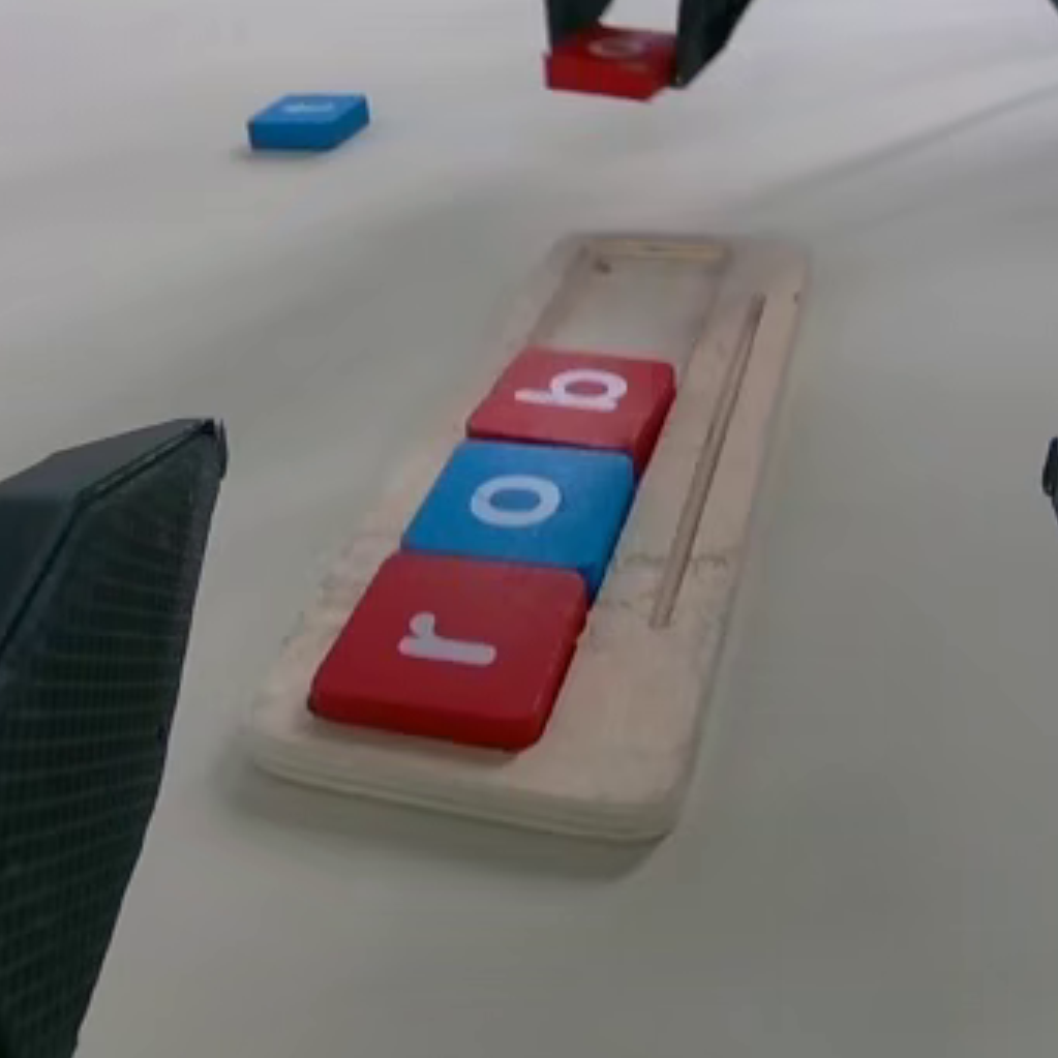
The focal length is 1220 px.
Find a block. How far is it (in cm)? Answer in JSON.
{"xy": [451, 650], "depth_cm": 16.4}
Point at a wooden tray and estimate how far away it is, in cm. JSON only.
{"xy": [708, 308], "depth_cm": 26.2}
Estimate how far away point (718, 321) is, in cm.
25.6
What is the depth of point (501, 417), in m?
0.21
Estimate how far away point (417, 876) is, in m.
0.15
